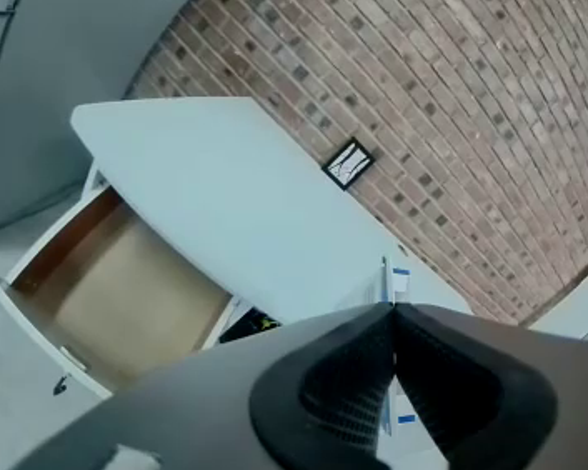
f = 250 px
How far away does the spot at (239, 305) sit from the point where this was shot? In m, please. Roughly 0.445 m from the viewpoint.
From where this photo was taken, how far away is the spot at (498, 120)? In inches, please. Its depth is about 24.5 in.
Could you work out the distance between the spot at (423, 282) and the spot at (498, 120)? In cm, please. Estimated: 65.6 cm.
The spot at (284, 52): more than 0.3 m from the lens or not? Yep
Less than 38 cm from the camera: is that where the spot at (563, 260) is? Nope
